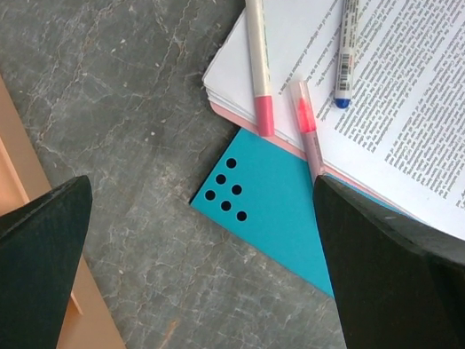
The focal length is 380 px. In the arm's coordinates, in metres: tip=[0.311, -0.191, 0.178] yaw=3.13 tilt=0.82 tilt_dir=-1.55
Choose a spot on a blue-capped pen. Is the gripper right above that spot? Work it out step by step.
Blue-capped pen: pixel (340, 96)
Going straight down, the gripper lands at: (209, 146)
Error right in the picture ≈ 0.100 m
Error up in the picture ≈ 0.039 m
Picture right, in the arm's axes = (cos(yaw), sin(yaw)) = (cos(3.13), sin(3.13)) = (-1.000, 0.012)
Picture up, in the arm's axes = (-sin(yaw), cos(yaw)) = (-0.012, -1.000)
Move = error right · picture right + error up · picture up = 0.100 · (-1.000, 0.012) + 0.039 · (-0.012, -1.000) = (-0.100, -0.038) m
New position = tip + move = (0.311, -0.191) + (-0.100, -0.038) = (0.211, -0.229) m
Length of the move = √((-0.100)² + (-0.038)²) = 0.107 m
Lined up (within 0.02 m)? 0.107 ≥ 0.02, so no
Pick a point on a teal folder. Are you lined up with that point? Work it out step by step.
Teal folder: pixel (254, 197)
Going straight down, the gripper lands at: (209, 146)
Error right in the picture ≈ 0.035 m
Error up in the picture ≈ -0.040 m
Picture right, in the arm's axes = (cos(yaw), sin(yaw)) = (cos(3.13), sin(3.13)) = (-1.000, 0.012)
Picture up, in the arm's axes = (-sin(yaw), cos(yaw)) = (-0.012, -1.000)
Move = error right · picture right + error up · picture up = 0.035 · (-1.000, 0.012) + (-0.040) · (-0.012, -1.000) = (-0.035, 0.040) m
New position = tip + move = (0.311, -0.191) + (-0.035, 0.040) = (0.276, -0.151) m
Length of the move = √((-0.035)² + 0.040²) = 0.053 m
Lined up (within 0.02 m)? 0.053 ≥ 0.02, so no
